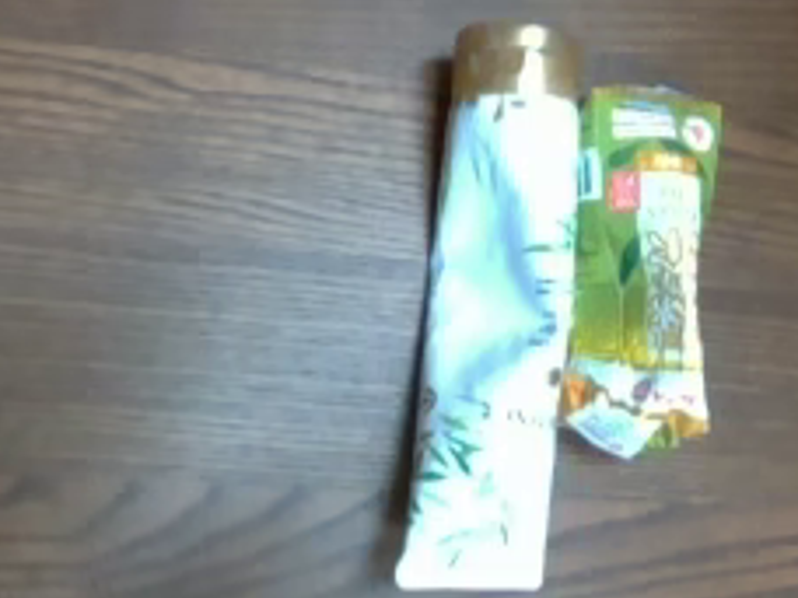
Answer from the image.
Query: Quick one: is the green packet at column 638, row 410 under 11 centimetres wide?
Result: Yes
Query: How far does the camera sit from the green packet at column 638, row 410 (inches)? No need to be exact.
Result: About 16 inches
